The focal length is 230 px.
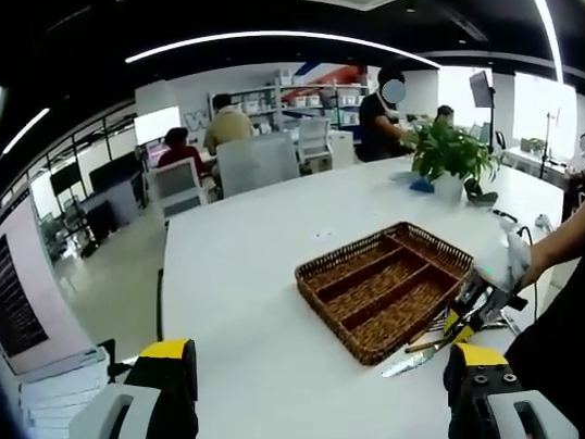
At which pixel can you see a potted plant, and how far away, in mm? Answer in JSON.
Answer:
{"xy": [447, 157], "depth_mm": 695}

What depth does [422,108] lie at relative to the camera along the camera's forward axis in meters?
4.184

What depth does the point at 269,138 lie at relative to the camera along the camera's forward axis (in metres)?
1.285

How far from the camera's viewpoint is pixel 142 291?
175.8 cm

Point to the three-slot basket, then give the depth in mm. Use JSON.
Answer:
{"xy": [332, 316], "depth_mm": 351}

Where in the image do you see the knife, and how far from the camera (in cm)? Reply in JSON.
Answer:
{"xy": [409, 363], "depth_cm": 28.9}

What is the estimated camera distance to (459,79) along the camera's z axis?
10.304ft

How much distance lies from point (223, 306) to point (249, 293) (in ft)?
0.210

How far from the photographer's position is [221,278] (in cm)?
51.1

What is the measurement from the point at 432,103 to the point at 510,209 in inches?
183.70

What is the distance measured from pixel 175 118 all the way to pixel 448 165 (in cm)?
455.0

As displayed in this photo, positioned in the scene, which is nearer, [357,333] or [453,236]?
[357,333]

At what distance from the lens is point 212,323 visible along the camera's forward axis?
1.334ft

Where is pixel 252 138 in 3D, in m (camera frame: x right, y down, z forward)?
(-0.237, -0.463, 1.258)

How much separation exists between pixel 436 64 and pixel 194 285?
5.710 meters

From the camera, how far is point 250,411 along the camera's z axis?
0.843 feet

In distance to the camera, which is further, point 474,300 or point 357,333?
point 357,333

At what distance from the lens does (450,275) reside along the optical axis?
38.3 cm

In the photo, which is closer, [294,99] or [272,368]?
[272,368]

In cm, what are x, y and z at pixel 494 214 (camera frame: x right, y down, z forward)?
(74.3, -3.1, 61.5)
